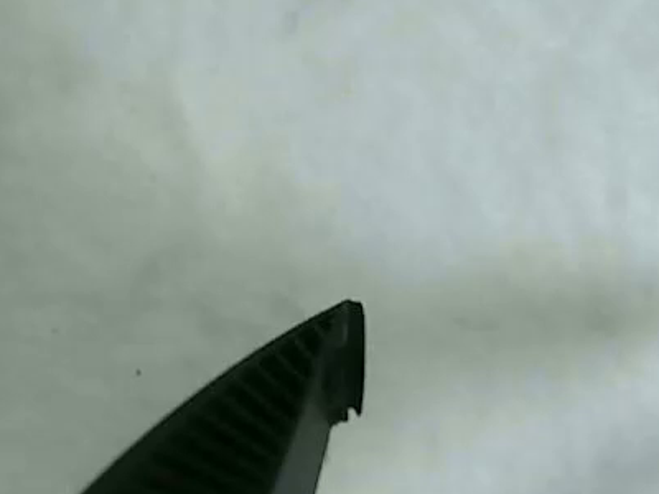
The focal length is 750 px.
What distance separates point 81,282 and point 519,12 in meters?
0.10

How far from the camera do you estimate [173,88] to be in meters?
0.14

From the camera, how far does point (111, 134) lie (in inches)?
5.74

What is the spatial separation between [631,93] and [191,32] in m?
0.08

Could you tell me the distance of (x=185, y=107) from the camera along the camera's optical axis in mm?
144

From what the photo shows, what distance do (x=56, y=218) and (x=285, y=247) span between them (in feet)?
0.14

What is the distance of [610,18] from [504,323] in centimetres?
6.1

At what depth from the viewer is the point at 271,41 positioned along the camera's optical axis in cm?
14.3

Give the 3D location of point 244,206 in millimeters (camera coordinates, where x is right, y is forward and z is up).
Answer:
(-16, 144, 8)

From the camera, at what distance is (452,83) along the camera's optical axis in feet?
0.46

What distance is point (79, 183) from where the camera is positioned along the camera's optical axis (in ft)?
0.48

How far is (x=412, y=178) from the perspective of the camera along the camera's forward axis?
0.14 m

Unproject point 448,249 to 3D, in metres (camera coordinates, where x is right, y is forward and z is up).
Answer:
(0.023, 0.141, 0.000)

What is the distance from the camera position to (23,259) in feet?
0.49

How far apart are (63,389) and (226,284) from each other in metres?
0.04

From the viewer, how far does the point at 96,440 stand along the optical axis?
149mm

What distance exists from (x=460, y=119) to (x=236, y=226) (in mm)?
47

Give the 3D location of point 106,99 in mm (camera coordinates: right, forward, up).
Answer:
(-42, 146, 28)
